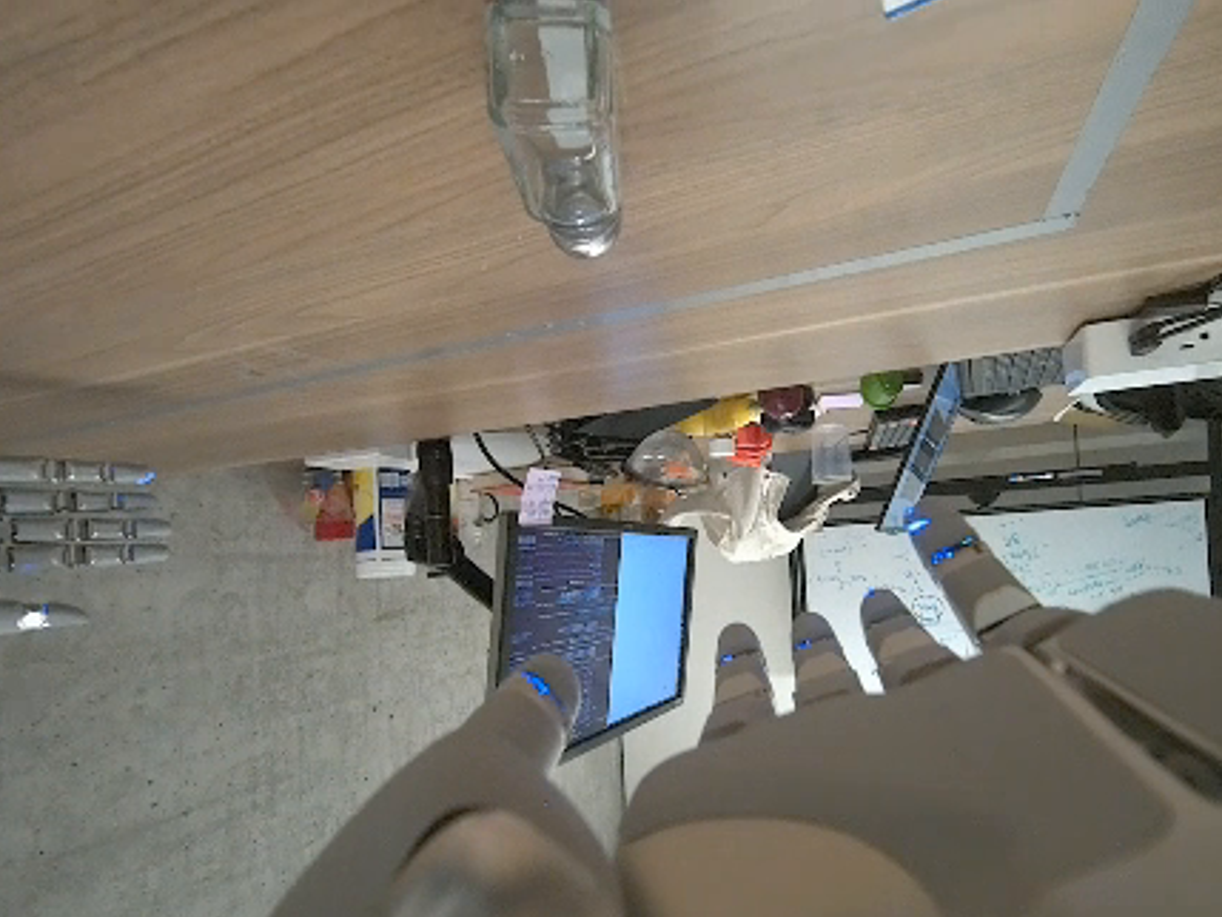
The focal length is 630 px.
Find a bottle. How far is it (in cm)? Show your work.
Location: (554, 109)
Edges: (497, 129), (616, 123)
Apparent span = √((616 - 497)² + (129 - 123)²) = 119 px
True span ≈ 3.8 cm
Distance = focal length × true span / apparent span = 630 × 3.8 / 119 = 20.1 cm
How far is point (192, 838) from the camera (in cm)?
106.9
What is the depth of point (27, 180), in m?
0.27
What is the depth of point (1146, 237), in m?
0.39
